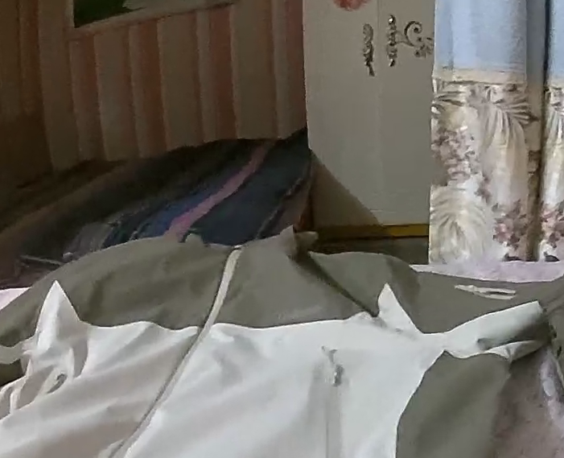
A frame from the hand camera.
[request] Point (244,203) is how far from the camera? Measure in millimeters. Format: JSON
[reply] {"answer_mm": 1780}
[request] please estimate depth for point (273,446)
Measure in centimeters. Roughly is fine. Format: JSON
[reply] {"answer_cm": 31}
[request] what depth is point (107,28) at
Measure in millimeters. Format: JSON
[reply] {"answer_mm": 3306}
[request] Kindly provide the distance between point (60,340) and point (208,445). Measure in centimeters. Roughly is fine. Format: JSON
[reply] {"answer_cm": 23}
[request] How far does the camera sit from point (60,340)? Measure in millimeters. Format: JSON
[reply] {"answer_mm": 462}
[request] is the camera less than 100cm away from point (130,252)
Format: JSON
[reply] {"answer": true}
